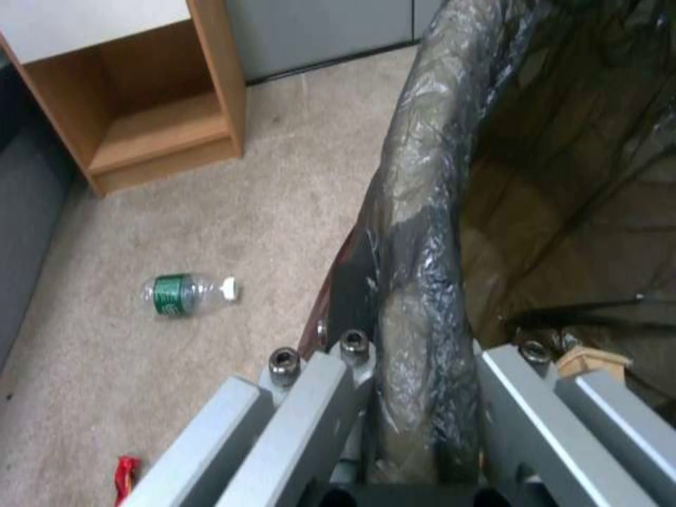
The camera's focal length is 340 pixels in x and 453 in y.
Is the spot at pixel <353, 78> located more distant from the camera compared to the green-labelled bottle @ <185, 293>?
yes
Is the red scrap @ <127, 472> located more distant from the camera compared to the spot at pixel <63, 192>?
no
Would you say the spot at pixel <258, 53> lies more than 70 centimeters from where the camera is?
yes
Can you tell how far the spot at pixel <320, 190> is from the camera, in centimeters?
approximately 77.8 centimeters
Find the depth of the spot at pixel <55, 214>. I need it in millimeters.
approximately 830 millimeters
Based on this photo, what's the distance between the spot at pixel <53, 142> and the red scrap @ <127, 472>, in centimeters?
approximately 70.5 centimeters
